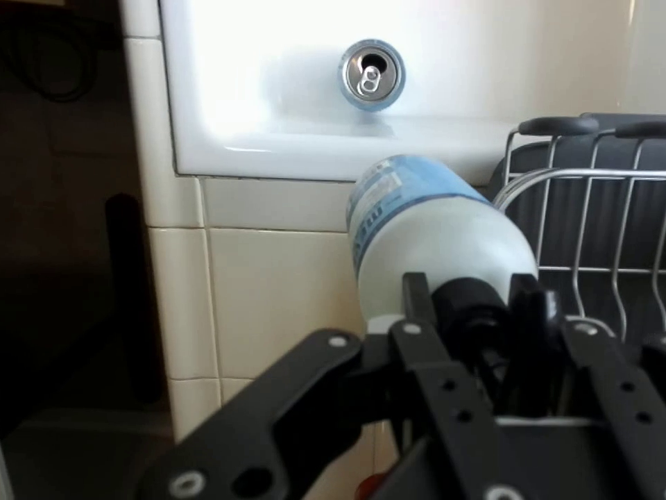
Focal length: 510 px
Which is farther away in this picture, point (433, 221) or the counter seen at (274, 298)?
The counter seen at (274, 298)
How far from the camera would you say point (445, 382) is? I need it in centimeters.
Approx. 9.7 cm
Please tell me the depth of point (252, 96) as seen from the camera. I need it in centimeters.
Approx. 55.1 cm
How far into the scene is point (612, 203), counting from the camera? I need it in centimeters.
Approx. 36.4 cm
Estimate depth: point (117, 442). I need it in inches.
Approx. 59.3 in
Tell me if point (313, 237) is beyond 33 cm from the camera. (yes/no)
Yes
